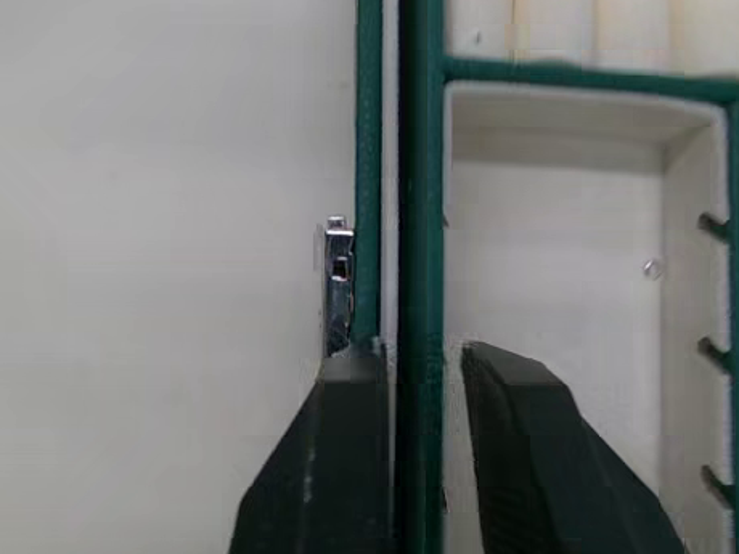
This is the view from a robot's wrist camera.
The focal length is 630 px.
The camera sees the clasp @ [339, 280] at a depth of 4.0 inches.
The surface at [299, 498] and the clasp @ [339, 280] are 1.8 inches apart.
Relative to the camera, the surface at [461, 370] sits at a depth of 3.8 inches.
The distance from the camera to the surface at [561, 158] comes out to 4.7 inches.
